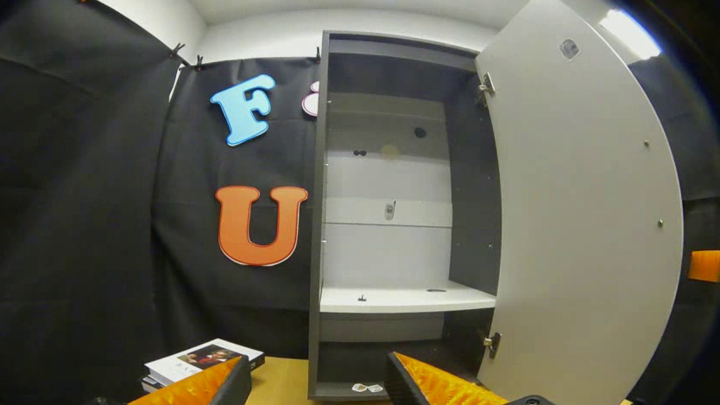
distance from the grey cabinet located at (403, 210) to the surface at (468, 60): 460 mm
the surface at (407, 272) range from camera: 674 mm
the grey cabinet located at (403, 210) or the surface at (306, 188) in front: The grey cabinet located at (403, 210)
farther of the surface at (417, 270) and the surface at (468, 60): The surface at (417, 270)
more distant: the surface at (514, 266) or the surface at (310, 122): The surface at (310, 122)
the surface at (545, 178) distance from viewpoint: 346 mm
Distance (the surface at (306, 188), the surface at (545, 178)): 693 mm
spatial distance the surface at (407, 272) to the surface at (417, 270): 28 mm
